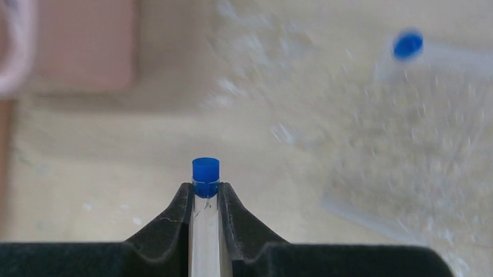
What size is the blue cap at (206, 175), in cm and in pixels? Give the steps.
True span ≈ 1.9 cm
Edges: (206, 157), (206, 198)
Span in the image = 198 − 157 = 41 px
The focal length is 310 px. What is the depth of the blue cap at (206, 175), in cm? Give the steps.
Depth = focal length × true span ÷ span in the image = 310 × 1.9 ÷ 41 = 14.4 cm
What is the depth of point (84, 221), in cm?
36.3
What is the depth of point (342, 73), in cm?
25.2
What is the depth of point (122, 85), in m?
0.308
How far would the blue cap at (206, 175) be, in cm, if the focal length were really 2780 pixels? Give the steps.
Depth = focal length × true span ÷ span in the image = 2780 × 1.9 ÷ 41 = 128.8 cm
